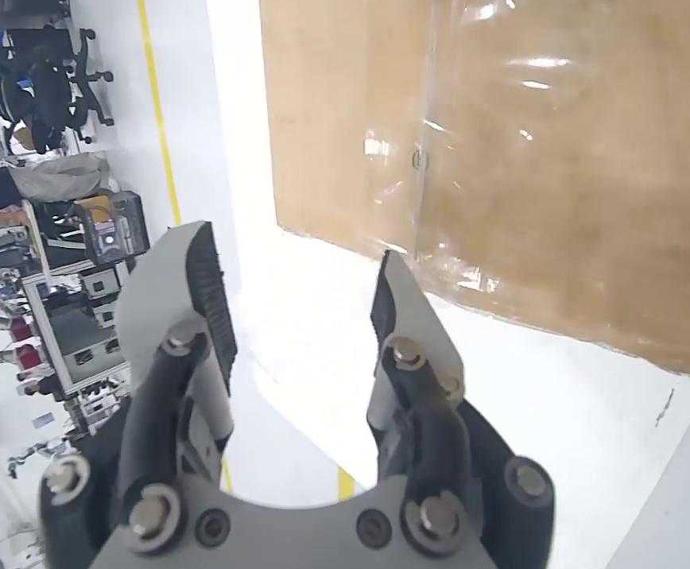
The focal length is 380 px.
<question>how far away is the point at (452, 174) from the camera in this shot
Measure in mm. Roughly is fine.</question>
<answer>171 mm</answer>
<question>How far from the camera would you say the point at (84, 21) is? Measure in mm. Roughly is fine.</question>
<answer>2240 mm</answer>
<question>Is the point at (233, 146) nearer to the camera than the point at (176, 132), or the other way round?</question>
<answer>The point at (233, 146)</answer>
